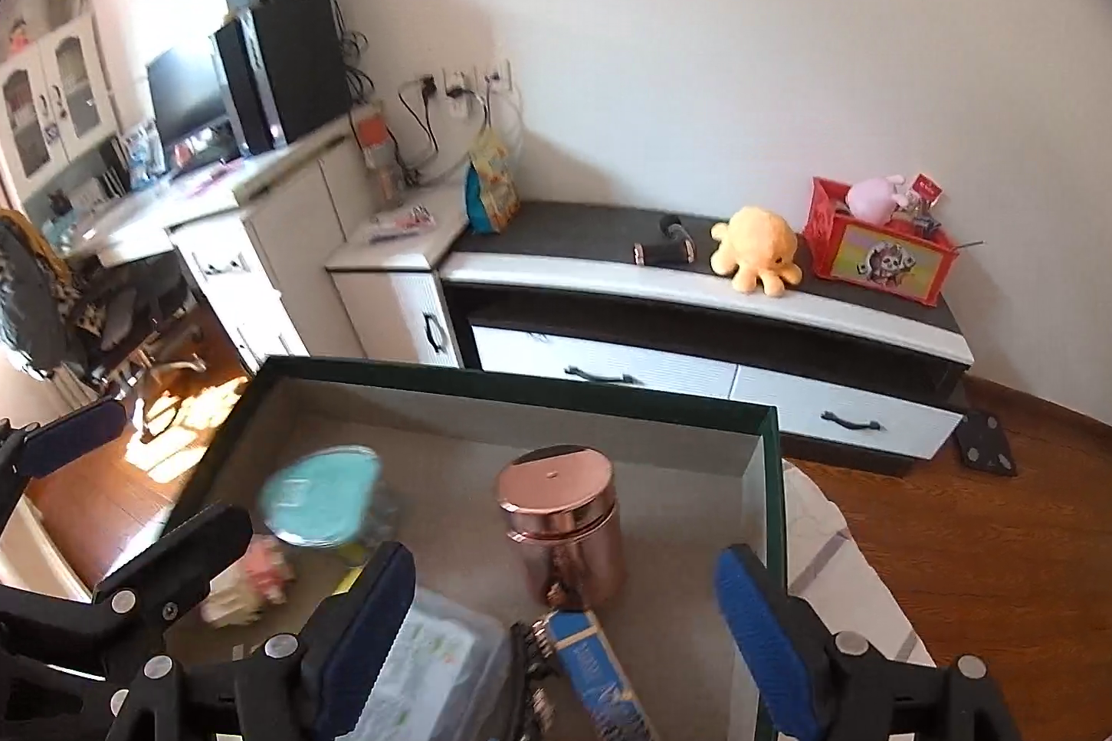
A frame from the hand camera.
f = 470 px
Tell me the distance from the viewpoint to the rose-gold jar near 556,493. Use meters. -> That's 0.176 m.
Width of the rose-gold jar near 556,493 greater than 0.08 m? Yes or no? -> No
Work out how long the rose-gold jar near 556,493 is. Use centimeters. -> I'd say 6.7 cm.
